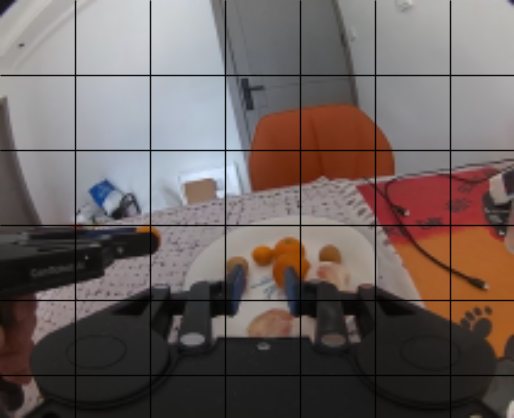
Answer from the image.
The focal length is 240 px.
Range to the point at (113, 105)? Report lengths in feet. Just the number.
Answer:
5
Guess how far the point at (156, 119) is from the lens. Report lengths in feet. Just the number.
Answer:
5
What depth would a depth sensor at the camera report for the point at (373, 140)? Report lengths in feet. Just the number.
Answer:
2
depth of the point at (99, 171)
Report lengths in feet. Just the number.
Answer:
6
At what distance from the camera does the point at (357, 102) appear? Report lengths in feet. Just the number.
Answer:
5
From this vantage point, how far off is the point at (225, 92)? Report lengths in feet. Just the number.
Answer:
5
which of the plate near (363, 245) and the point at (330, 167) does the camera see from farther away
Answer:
point at (330, 167)
